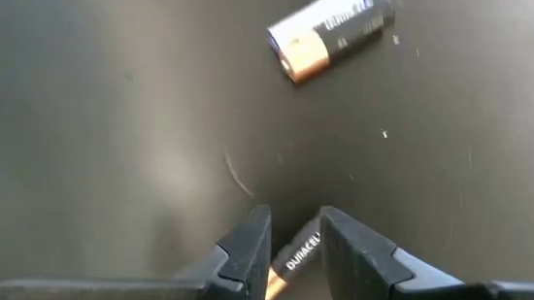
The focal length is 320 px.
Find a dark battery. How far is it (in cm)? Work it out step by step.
Position in the image: (308, 53)
Opposite edges: (327, 17), (347, 50)
Size in pixels = sqrt((347 - 327)^2 + (50 - 17)^2) = 39 px
Physical size ≈ 1.5 cm
Distance from the camera = focal length * physical size / size in pixels = 320 * 1.5 / 39 = 12.3 cm
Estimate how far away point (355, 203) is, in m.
0.13
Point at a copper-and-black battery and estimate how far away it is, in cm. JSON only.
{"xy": [340, 19], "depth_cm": 12.1}
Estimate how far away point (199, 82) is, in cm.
13.4
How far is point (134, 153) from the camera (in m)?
0.13
